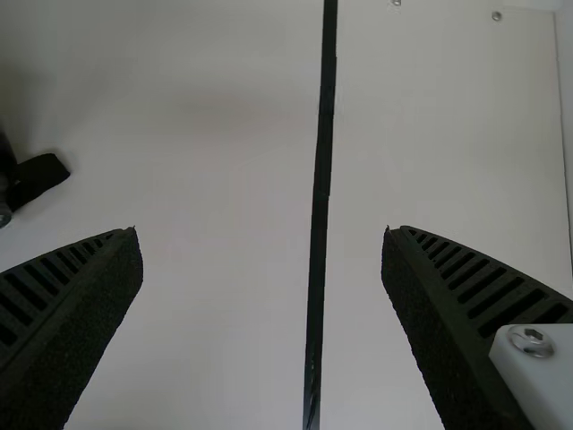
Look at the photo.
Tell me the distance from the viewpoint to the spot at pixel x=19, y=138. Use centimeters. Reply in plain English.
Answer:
The depth of the spot at pixel x=19, y=138 is 37.6 centimeters.
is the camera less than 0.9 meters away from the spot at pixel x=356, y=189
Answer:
yes
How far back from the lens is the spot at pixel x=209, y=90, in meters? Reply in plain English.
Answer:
In camera coordinates, the spot at pixel x=209, y=90 has a depth of 0.408 meters.
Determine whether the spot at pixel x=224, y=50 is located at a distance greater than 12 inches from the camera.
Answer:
yes
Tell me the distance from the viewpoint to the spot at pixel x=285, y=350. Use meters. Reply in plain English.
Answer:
The depth of the spot at pixel x=285, y=350 is 0.366 meters.
